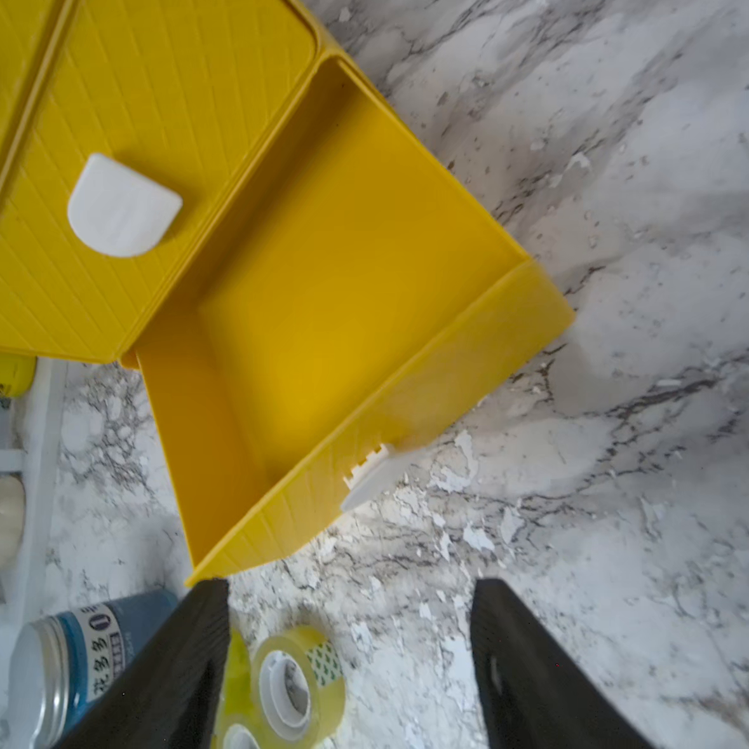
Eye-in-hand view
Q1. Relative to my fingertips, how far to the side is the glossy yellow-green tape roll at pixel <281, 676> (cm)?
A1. Looks like 3.0 centimeters to the left.

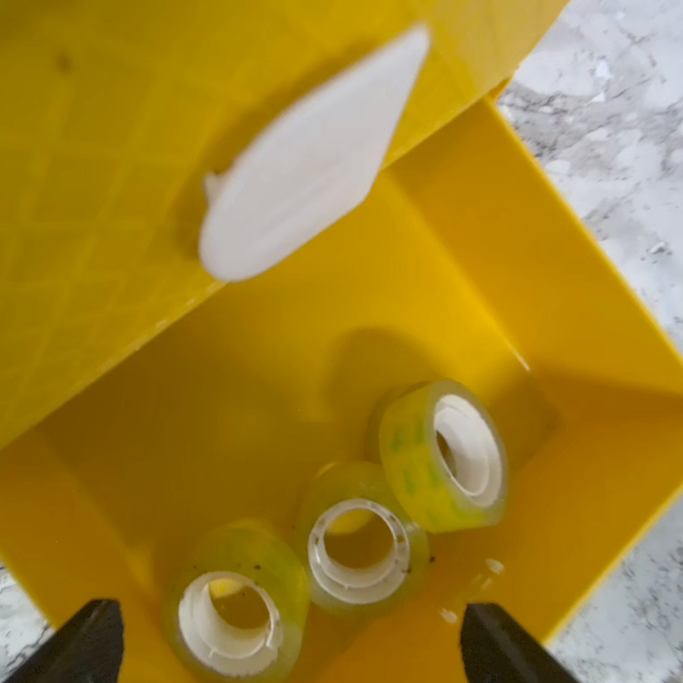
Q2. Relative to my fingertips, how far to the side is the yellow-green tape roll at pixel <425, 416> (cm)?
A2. Looks like 4.3 centimeters to the right.

